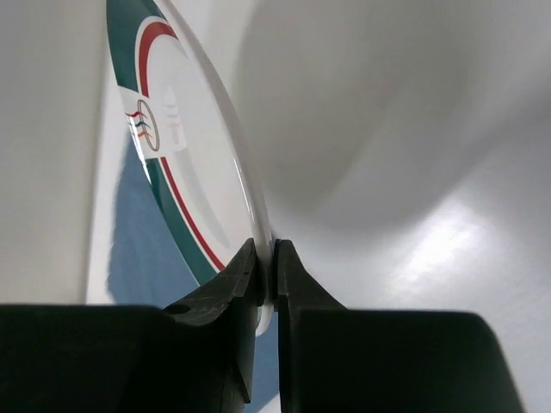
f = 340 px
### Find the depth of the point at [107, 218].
62.9 centimeters

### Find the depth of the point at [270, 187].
29.8 centimeters

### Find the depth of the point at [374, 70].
21.0 centimeters

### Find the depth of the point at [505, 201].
17.3 centimeters

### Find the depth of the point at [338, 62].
22.7 centimeters

